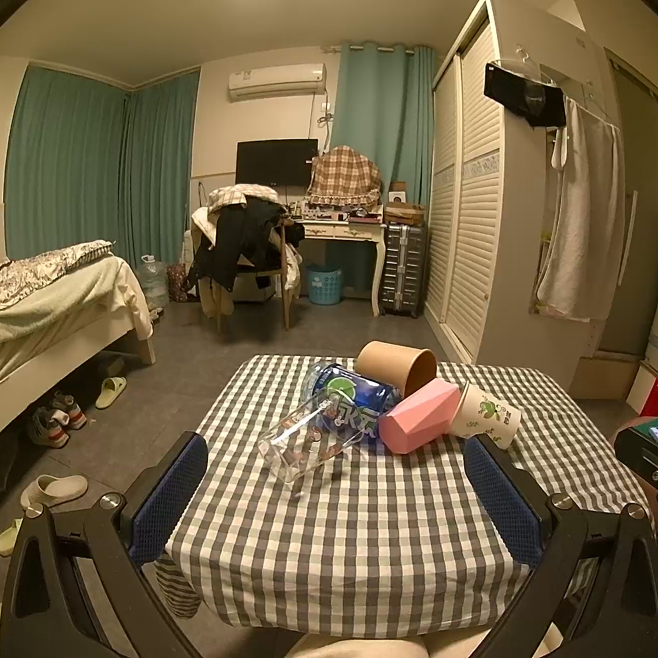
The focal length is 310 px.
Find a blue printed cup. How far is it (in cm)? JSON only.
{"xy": [352, 400], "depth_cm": 34.1}
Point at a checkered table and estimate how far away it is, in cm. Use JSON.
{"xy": [372, 532], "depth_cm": 23.9}
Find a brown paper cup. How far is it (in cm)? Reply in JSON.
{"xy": [398, 365], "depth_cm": 38.4}
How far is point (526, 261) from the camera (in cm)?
106.4
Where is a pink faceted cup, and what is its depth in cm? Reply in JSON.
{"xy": [420, 418], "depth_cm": 32.1}
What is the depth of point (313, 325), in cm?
213.5
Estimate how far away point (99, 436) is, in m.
0.94
